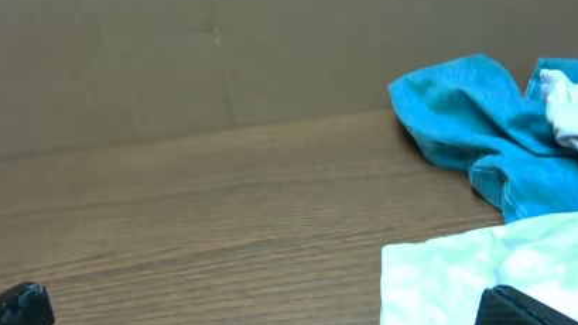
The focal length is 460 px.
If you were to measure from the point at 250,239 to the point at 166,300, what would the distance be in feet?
0.300

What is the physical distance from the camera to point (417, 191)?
0.446 m

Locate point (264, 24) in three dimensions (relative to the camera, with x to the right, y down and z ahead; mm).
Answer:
(-31, -175, 574)

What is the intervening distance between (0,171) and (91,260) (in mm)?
324

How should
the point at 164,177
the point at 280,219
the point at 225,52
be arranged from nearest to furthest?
the point at 280,219, the point at 164,177, the point at 225,52

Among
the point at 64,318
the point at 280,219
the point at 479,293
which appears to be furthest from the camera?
the point at 280,219

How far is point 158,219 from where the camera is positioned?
18.39 inches

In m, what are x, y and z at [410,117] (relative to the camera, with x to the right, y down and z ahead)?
(0.130, -0.048, 0.499)

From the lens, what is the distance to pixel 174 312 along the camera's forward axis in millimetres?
351

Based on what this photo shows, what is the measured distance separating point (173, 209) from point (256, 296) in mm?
166

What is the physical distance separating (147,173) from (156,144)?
82mm

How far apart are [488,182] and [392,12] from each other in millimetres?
264

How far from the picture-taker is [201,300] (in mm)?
359

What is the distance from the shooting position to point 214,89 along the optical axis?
61.6cm

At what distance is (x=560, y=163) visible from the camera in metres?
0.359

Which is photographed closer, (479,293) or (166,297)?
(479,293)

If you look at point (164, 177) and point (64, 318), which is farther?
point (164, 177)

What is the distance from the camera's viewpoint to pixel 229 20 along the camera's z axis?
57.2cm

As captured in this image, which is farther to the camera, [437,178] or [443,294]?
[437,178]

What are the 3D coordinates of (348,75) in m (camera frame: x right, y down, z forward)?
(0.077, -0.115, 0.604)

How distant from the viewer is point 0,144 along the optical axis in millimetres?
665

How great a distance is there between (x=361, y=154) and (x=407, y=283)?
0.217 meters

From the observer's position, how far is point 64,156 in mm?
649
